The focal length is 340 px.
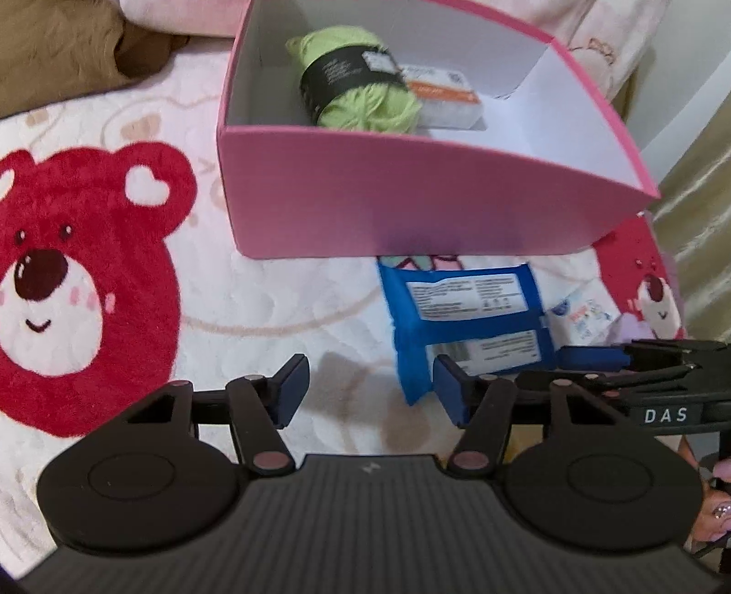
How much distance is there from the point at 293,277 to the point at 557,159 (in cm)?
26.9

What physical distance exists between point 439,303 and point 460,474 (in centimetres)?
15.1

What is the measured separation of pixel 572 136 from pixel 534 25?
13.1 centimetres

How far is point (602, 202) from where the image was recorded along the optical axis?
7.07 inches

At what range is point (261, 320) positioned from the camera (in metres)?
0.19

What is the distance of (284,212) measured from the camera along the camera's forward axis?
156 millimetres

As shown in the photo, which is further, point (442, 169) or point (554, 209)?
point (554, 209)

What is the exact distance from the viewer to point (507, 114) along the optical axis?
0.33 meters

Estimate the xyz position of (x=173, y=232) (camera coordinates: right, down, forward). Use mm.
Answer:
(-123, -31, 190)

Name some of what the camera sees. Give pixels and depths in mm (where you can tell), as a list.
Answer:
- curtain (699, 220)
- white wipes pack (579, 315): 230 mm
- pink box (410, 201): 162 mm
- brown pillow (59, 50)
- blue wipes pack (466, 315): 206 mm

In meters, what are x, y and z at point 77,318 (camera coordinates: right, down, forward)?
(-0.175, 0.022, 0.149)

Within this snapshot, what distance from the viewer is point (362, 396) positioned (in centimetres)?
18.5

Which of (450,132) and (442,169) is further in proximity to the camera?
(450,132)

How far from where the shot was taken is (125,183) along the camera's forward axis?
18.8 cm

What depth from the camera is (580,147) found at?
25.0 centimetres

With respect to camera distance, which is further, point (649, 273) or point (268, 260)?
point (649, 273)

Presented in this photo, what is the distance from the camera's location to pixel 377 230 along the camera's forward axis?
18.7 centimetres

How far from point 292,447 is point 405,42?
1.087 ft
